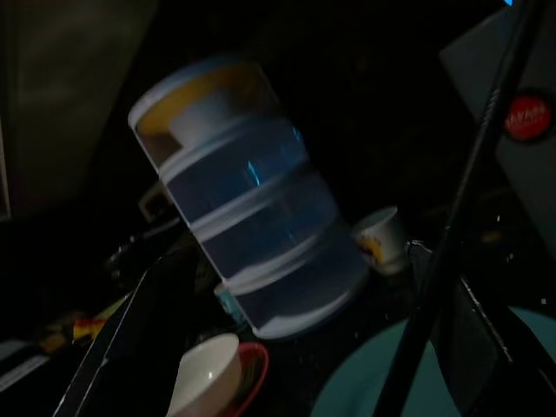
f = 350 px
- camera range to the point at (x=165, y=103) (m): 0.495
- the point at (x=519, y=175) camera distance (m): 0.318
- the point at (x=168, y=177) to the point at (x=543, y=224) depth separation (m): 0.196
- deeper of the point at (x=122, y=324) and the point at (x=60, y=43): point at (x=60, y=43)
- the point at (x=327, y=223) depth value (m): 0.534
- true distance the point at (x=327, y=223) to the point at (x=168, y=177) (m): 0.250
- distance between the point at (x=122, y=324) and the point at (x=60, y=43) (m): 0.685
